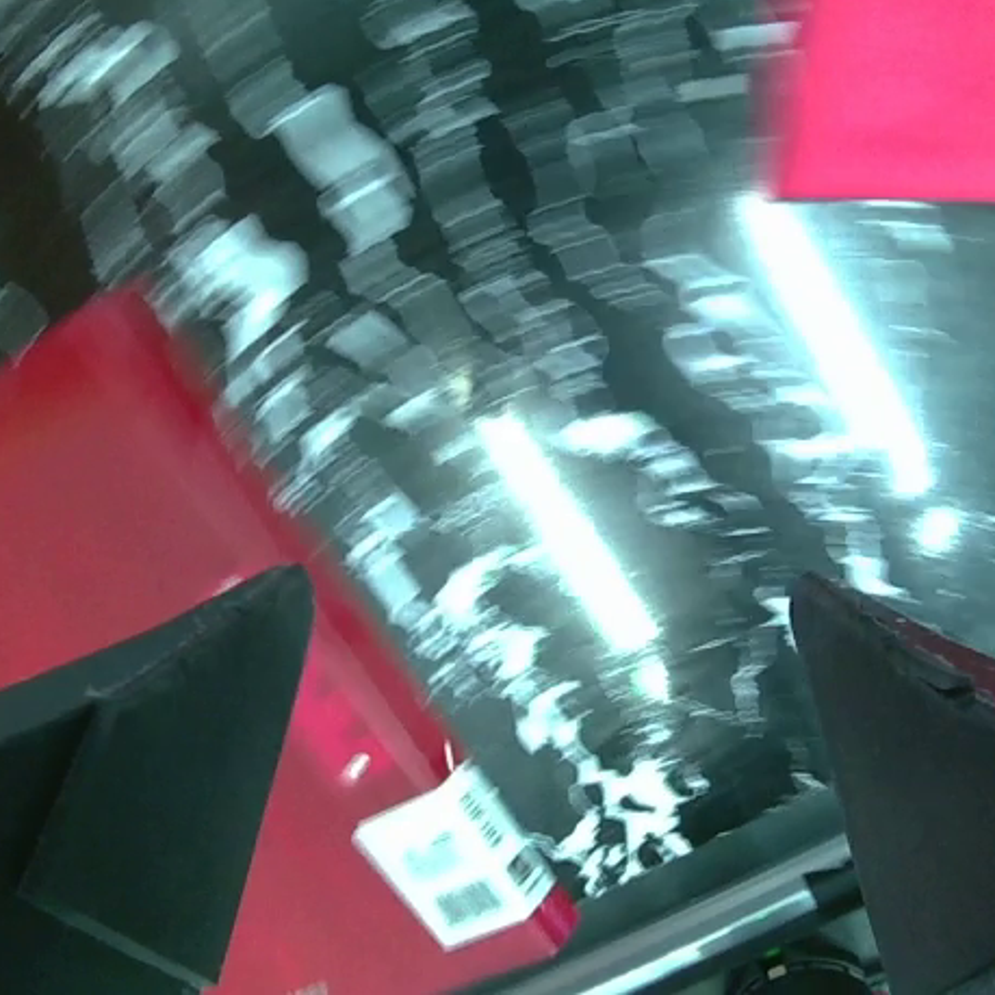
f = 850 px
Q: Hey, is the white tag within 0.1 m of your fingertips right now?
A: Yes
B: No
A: B
